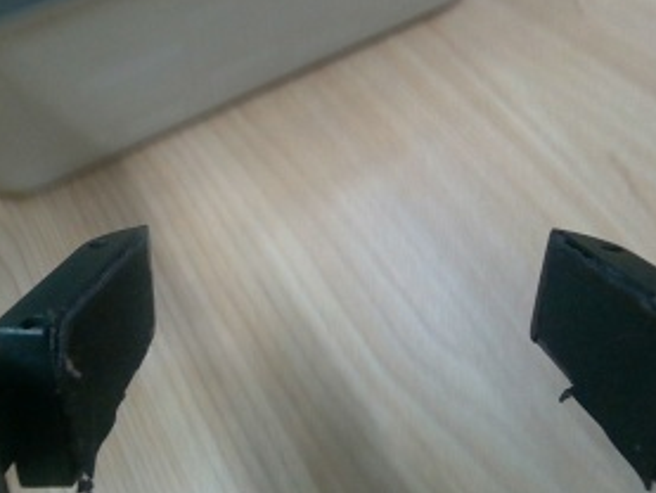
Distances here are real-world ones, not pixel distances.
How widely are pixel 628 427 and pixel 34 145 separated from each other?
192mm

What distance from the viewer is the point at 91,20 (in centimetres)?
15.3

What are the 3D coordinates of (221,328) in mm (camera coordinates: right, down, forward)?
(-35, 27, 168)

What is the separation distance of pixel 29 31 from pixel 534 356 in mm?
180

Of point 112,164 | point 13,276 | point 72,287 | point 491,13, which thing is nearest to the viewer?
point 72,287

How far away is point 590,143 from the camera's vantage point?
7.88 inches

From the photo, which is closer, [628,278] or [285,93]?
[628,278]

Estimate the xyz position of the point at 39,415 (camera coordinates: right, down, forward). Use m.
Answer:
(-0.038, 0.022, 0.065)

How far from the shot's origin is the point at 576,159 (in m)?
0.196

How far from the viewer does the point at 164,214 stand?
192 mm

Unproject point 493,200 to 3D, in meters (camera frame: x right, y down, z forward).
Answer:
(0.059, -0.017, 0.189)

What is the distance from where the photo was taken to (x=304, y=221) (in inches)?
7.40

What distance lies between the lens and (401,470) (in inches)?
5.66

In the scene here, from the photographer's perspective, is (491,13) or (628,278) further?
(491,13)

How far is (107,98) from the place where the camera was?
180 millimetres

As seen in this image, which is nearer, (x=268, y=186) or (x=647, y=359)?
(x=647, y=359)

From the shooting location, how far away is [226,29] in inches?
7.28

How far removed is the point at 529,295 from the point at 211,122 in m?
0.141

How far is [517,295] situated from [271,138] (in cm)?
11.0

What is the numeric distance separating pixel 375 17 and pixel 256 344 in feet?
0.488

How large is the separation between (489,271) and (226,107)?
0.418ft

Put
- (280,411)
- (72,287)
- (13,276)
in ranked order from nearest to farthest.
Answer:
(72,287) < (280,411) < (13,276)

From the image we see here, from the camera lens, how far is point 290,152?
0.673ft
